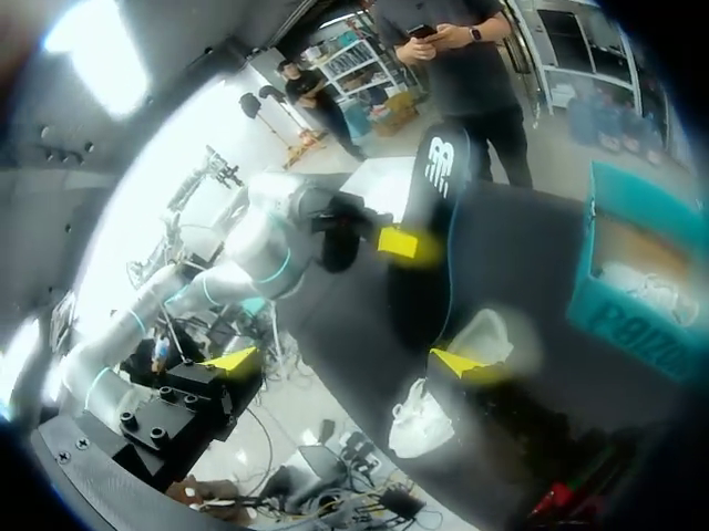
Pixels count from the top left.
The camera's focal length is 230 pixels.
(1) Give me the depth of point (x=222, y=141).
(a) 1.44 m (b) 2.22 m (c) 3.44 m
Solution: (c) 3.44 m
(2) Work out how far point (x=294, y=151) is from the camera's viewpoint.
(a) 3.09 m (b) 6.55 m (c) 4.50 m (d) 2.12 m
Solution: (c) 4.50 m
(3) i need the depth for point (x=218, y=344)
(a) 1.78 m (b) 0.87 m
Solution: (a) 1.78 m
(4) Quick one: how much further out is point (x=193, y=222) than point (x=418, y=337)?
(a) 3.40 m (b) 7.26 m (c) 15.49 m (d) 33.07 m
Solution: (a) 3.40 m
